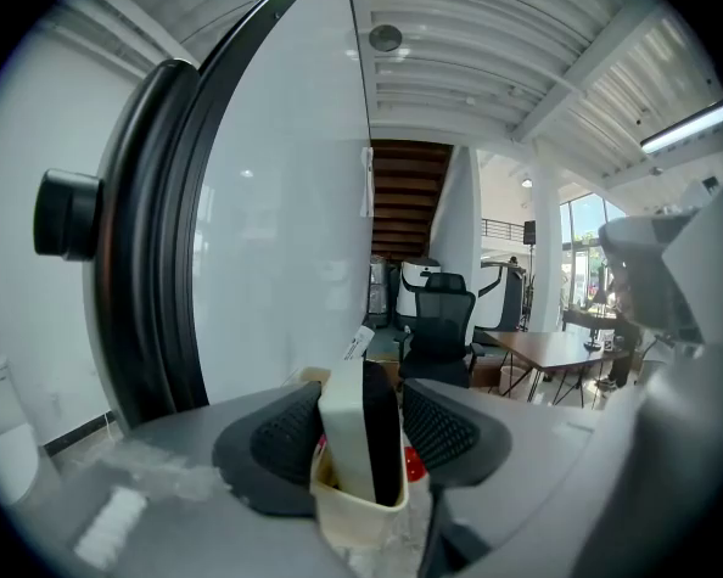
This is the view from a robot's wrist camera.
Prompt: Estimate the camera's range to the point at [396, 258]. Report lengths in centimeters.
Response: 339.9 cm.

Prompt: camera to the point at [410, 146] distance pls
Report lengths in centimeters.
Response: 183.8 cm from the camera.

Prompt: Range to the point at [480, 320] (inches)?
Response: Estimated at 78.7 in.

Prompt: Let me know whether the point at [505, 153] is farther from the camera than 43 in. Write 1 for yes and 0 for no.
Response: 1

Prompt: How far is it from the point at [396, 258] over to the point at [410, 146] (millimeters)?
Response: It comes to 1928 mm.

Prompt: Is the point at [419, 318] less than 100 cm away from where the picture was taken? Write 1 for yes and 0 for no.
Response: 0

